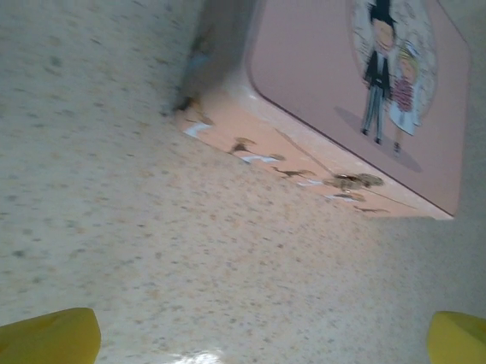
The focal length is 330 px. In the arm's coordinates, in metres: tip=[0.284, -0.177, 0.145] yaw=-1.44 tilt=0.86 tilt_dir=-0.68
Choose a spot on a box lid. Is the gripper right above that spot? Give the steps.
Box lid: pixel (326, 94)
Spot straight below the gripper: (117, 276)
Error right in the image ≈ 0.084 m
Error up in the image ≈ 0.104 m
Image right, in the arm's axes = (cos(yaw), sin(yaw)) = (cos(-1.44), sin(-1.44)) = (0.130, -0.991)
Image up, in the arm's axes = (-sin(yaw), cos(yaw)) = (0.991, 0.130)
Move = error right × image right + error up × image up = 0.084 × (0.130, -0.991) + 0.104 × (0.991, 0.130) = (0.114, -0.070) m
Target = tip + move = (0.284, -0.177) + (0.114, -0.070) = (0.398, -0.247) m
Length of the move = √(0.114² + (-0.070)²) = 0.134 m
Lined up (within 0.02 m)? 0.134 ≥ 0.02, so no
